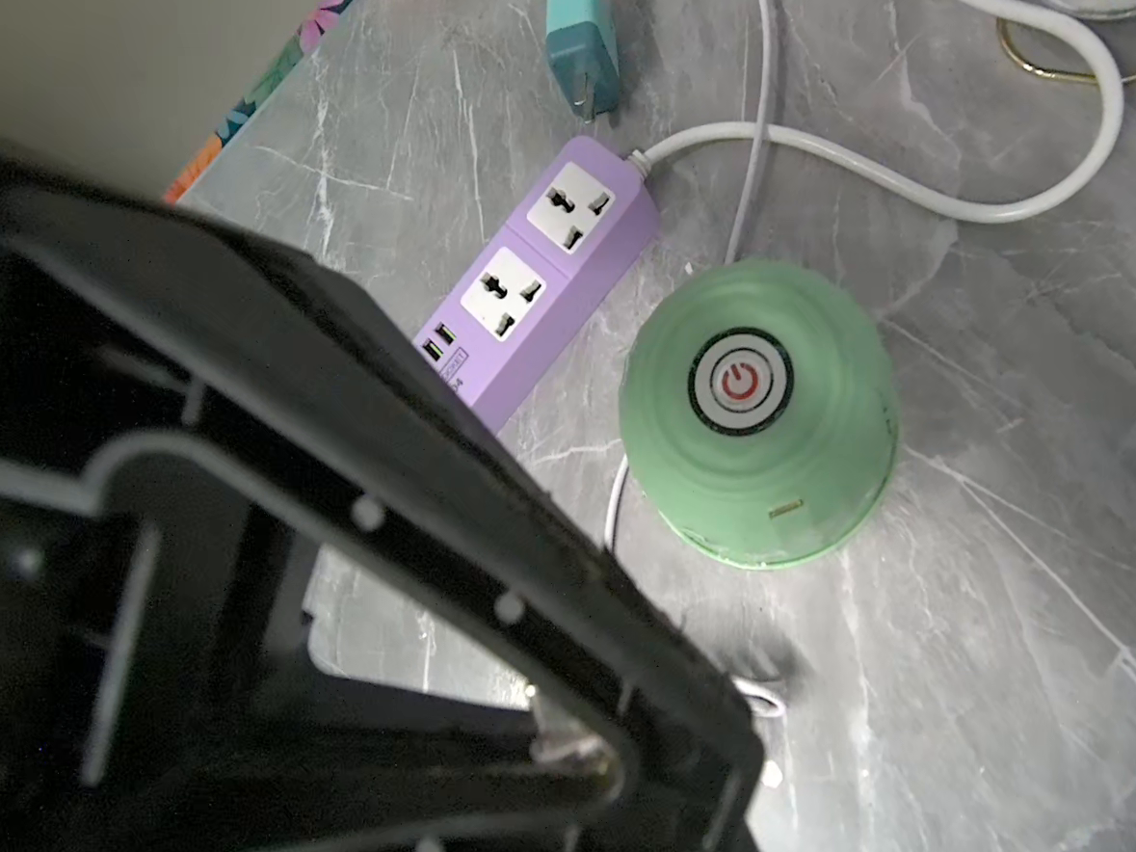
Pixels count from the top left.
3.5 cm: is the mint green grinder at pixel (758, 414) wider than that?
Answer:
yes
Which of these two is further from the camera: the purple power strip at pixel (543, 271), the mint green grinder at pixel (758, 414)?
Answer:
purple power strip
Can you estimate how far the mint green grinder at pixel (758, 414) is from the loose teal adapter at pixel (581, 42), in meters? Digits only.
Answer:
0.231
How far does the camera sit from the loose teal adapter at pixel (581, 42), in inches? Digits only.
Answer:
12.3
